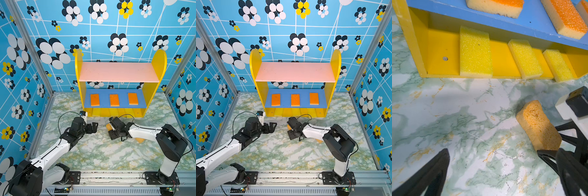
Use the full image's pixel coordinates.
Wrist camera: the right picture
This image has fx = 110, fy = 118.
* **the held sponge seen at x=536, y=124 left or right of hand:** Right.
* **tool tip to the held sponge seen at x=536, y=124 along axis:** 12.3 cm.
